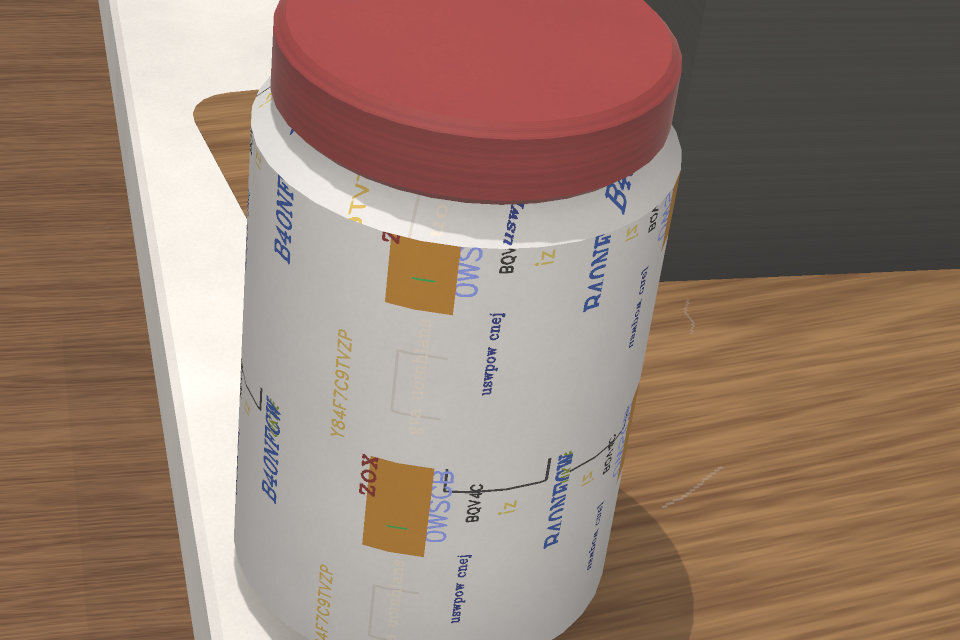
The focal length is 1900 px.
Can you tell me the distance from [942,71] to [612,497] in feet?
0.530

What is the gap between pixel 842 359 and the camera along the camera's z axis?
45.7cm

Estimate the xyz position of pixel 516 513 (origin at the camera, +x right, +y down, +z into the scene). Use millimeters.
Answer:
(6, 34, 333)

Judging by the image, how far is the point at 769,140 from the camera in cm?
45.8

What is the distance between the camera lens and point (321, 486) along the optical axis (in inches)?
13.11

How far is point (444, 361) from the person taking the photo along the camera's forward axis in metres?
0.310

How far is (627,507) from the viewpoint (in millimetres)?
404

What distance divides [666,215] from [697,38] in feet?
0.417

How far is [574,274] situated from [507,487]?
44mm

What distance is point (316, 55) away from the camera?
301 millimetres

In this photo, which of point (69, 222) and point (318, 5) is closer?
point (318, 5)

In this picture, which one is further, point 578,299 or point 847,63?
point 847,63

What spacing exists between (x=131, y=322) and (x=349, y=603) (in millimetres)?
1221

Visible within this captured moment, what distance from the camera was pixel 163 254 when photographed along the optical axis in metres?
0.463

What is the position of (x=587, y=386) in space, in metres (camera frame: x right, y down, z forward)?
(0.018, 0.011, 0.324)

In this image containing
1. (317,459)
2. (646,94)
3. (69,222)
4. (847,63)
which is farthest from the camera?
(69,222)

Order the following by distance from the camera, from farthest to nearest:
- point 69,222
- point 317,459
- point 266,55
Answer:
1. point 69,222
2. point 266,55
3. point 317,459

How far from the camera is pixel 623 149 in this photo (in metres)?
0.301

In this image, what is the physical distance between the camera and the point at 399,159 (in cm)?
29.4

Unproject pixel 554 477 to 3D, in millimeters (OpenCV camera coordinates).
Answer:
(13, 28, 333)

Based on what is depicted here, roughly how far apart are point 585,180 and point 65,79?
1.615 m

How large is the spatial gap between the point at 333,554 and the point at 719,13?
167 millimetres
